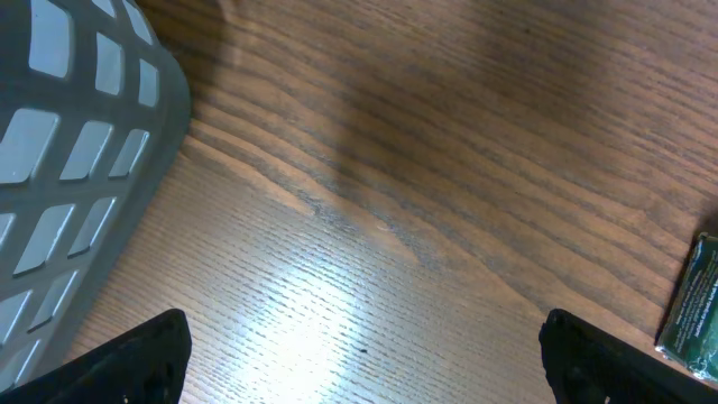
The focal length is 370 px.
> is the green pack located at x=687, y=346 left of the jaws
No
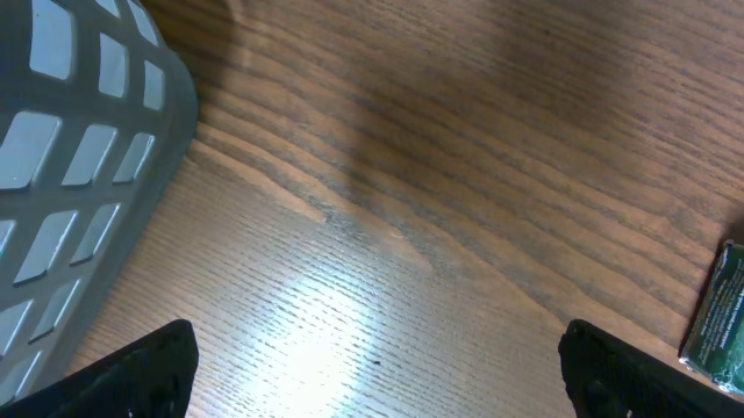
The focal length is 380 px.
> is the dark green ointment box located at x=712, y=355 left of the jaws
No
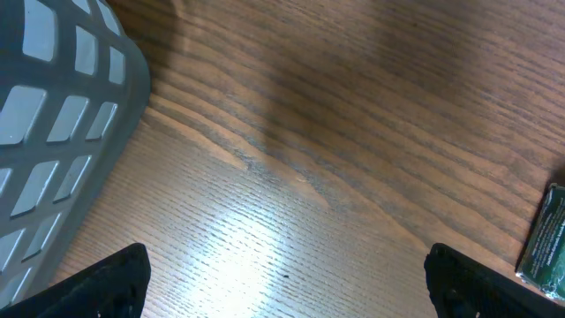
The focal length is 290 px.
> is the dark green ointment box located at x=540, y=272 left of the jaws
No
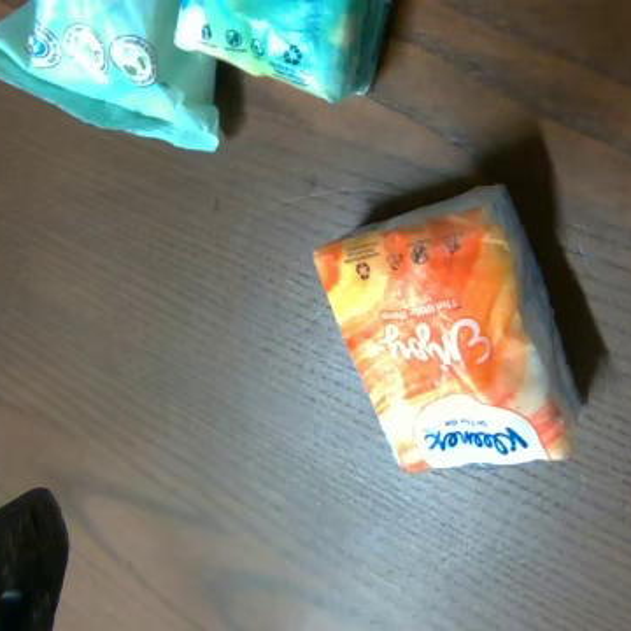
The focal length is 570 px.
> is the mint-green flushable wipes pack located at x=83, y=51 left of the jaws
Yes
